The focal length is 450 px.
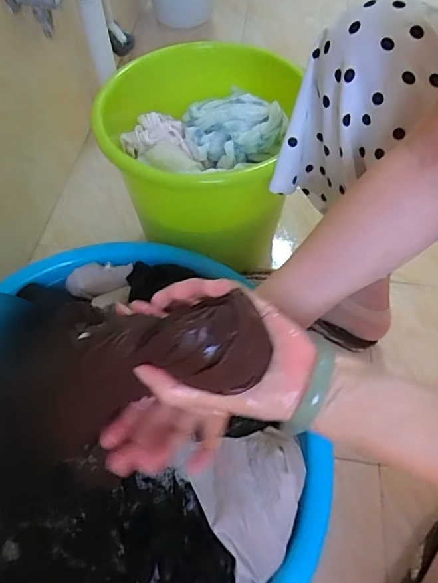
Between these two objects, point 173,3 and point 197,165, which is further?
point 173,3

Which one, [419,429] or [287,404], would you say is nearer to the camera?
[419,429]

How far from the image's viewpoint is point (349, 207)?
38.7cm

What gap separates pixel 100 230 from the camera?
0.861 m

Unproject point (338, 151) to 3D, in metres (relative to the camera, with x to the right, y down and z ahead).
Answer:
(0.127, -0.150, 0.463)

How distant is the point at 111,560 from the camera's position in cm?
47.4

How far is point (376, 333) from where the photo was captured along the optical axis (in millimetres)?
698

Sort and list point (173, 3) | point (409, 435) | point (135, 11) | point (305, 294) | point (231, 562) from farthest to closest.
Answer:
point (135, 11)
point (173, 3)
point (231, 562)
point (305, 294)
point (409, 435)

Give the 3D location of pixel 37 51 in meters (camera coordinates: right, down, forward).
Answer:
(-0.322, -0.427, 0.734)

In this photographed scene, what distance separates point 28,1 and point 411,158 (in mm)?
640

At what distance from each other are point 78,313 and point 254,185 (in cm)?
26.3

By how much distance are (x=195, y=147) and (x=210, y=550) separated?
519 millimetres

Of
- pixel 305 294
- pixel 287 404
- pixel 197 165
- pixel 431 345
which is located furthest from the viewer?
pixel 431 345

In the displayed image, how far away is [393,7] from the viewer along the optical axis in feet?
1.252

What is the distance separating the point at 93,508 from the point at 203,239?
364 mm

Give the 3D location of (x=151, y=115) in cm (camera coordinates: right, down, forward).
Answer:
(-10.8, -28.6, 68.6)

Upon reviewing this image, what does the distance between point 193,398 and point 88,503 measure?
0.863ft

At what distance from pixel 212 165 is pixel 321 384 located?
1.510 ft

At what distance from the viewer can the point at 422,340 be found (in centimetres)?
75.3

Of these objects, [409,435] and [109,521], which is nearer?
[409,435]

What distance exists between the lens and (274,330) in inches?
13.11

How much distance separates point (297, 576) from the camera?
446 millimetres

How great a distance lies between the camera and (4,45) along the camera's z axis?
0.632 meters
